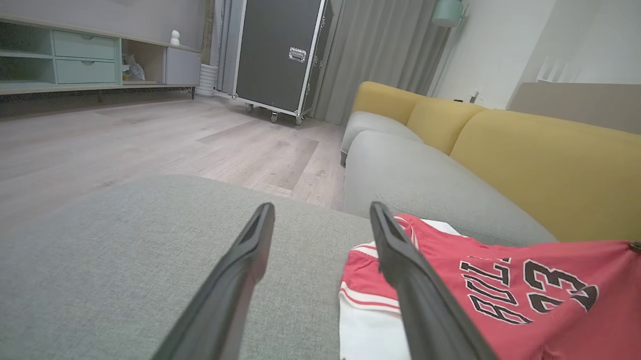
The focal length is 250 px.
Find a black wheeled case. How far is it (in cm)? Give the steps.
Pixel: (280, 50)
Edges: (238, 52), (312, 63)
Size in pixels = sqrt((312 - 238)**2 + (63 - 52)**2) = 75 px
True size ~ 71.9 cm
Depth = focal length * true size / size in pixels = 250 * 71.9 / 75 = 239.7 cm
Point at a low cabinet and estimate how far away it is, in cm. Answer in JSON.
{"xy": [74, 55], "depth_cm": 132.7}
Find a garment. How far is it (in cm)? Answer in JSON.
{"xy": [450, 245], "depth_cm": 37.3}
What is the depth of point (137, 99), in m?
2.056
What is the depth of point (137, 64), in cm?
197.0
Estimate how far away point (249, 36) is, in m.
2.242
